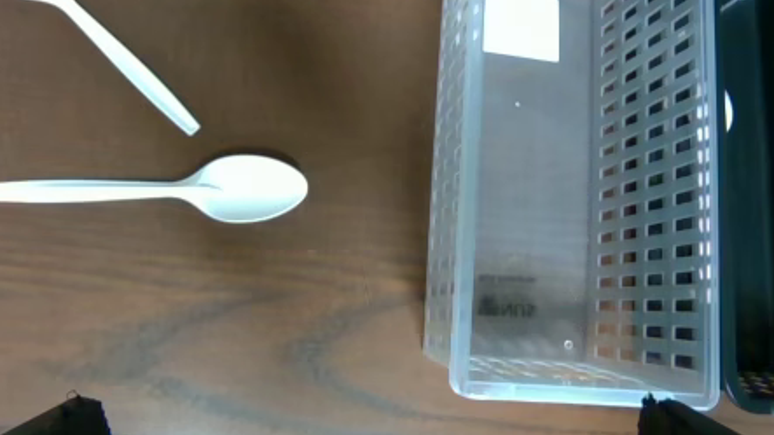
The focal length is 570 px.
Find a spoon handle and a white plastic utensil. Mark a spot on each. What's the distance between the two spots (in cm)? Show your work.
Spoon handle: at (131, 69), depth ~ 31.1 cm
White plastic utensil: at (245, 187), depth ~ 31.0 cm
Gap in the image plane ~ 9.1 cm
Depth gap = 31.1 - 31.0 = 0.1 cm
Total distance = sqrt(gap in the image plane**2 + depth gap**2) = sqrt(9.1**2 + 0.1**2) = 9.1 cm
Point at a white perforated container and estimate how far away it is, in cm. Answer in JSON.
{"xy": [570, 301], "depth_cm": 34.5}
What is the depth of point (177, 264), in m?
0.304
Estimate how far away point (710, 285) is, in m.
0.260
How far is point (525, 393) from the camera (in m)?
0.234
